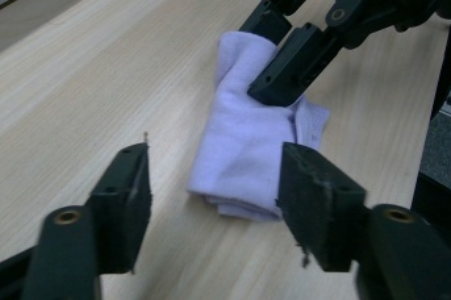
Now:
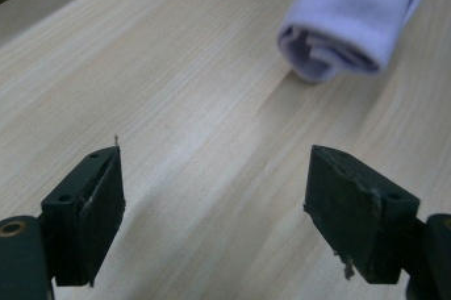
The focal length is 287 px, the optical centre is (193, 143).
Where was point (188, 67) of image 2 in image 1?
[93, 161]
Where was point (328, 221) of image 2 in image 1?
on the gripper
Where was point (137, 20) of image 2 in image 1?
[37, 103]
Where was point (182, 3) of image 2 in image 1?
[91, 80]
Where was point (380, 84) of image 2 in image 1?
hidden
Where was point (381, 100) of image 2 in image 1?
hidden
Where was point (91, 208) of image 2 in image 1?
on the gripper
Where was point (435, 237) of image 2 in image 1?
on the gripper
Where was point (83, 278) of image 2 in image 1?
on the gripper
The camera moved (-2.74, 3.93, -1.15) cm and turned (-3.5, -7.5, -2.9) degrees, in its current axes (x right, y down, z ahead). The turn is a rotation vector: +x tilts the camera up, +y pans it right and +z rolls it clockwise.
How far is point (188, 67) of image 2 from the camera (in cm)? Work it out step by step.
In image 1: (93, 161)
Lens distortion: small
With the camera's turn undone = (93, 161) rotated by (3.5, 7.5, 2.9) degrees = (133, 139)
Shift in y = 139 − 67 = 72 px
Pixels from centre = 139 − 143 = -4 px
Depth = (focal length × move down − pixels from centre × move ahead) ÷ shift = (287 × 3.93 − (-4) × (-1.15)) ÷ 72 = (1127.91 − 4.6) ÷ 72 = 1123.31 ÷ 72 = 15.6 cm
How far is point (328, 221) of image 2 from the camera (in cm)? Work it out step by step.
In image 1: it moves with the camera, so can't triangulate
Depth ≈ 8.5 cm
